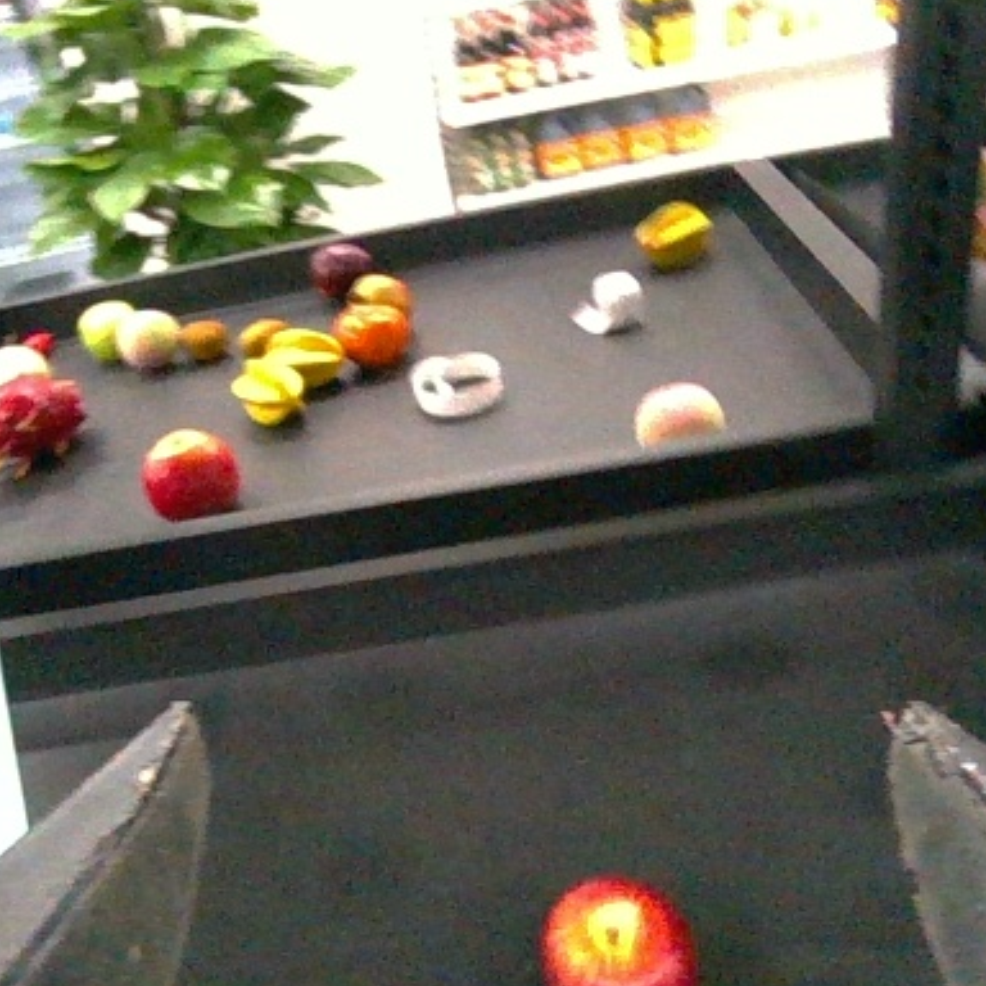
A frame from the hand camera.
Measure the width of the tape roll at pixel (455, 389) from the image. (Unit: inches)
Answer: 4.0 in
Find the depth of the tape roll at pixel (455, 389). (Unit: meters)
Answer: 1.099 m
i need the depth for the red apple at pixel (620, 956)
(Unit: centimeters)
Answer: 50.6 cm
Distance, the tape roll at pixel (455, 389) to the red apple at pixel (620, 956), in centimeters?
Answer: 69.1 cm
